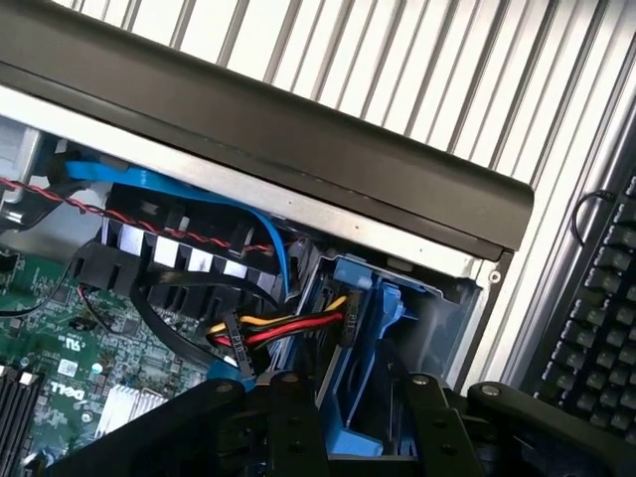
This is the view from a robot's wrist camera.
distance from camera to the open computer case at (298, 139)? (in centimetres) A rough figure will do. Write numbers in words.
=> fifteen centimetres
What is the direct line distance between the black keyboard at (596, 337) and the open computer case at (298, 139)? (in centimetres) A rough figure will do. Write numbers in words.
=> thirty-one centimetres
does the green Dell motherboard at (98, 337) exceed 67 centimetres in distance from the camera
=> no
